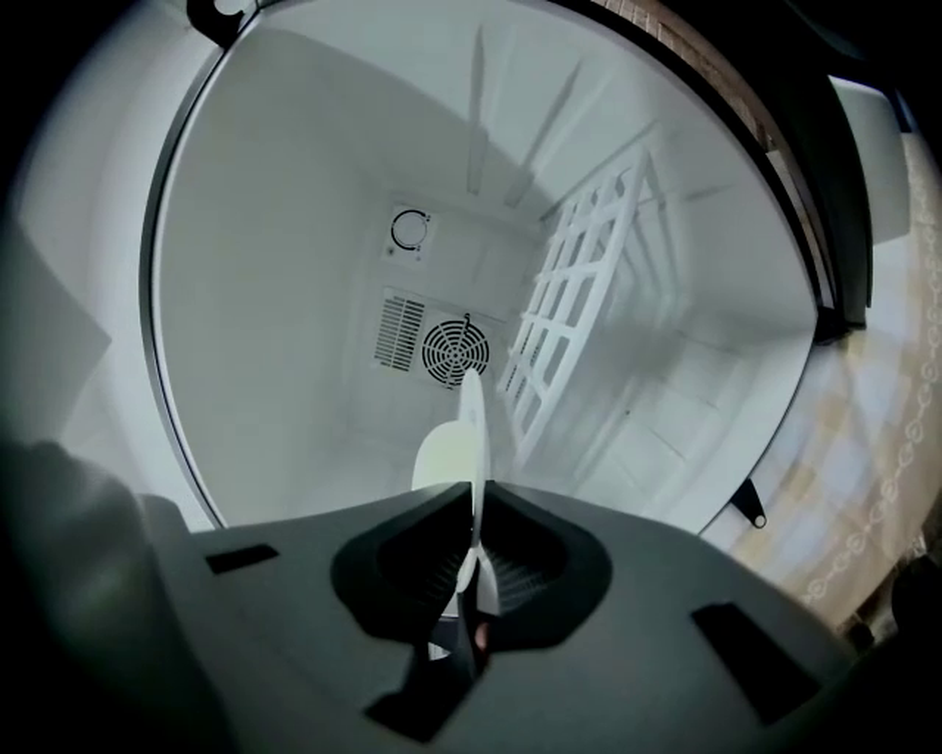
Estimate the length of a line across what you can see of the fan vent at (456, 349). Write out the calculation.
Real size: about 8.2 cm
Opposite edges: (425, 368), (483, 333)
Apparent size = sqrt((483 - 425)^2 + (368 - 333)^2) = 68 px
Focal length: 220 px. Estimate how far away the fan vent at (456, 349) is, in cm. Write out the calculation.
Distance from the camera = focal length * real size / apparent size = 220 * 8.2 / 68 = 26.5 cm
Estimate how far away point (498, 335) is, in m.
0.258
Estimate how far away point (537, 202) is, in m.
0.168
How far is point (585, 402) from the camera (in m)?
0.298
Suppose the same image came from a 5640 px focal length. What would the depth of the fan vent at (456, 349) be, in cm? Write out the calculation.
Distance from the camera = focal length * real size / apparent size = 5640 * 8.2 / 68 = 680.1 cm
